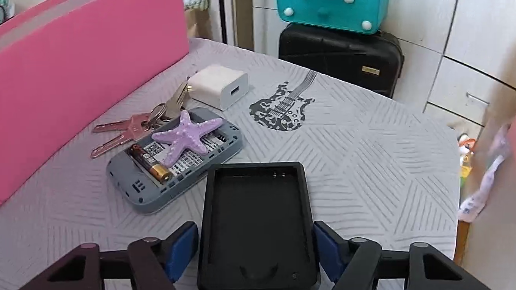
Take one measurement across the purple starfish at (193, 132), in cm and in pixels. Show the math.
Physical size: about 4.8 cm
Endpoints: (166, 143), (224, 120)
Apparent size = sqrt((224 - 166)^2 + (143 - 120)^2) = 62 px
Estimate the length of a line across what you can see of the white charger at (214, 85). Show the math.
Physical size: about 5.6 cm
Endpoints: (188, 78), (244, 94)
Apparent size = sqrt((244 - 188)^2 + (94 - 78)^2) = 58 px
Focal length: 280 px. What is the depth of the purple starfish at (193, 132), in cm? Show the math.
Depth = focal length * physical size / apparent size = 280 * 4.8 / 62 = 21.7 cm
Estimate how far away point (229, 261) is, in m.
0.127
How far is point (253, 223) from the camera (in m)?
0.144
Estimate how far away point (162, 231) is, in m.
0.168
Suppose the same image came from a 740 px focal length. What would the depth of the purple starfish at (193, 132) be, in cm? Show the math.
Depth = focal length * physical size / apparent size = 740 * 4.8 / 62 = 57.3 cm
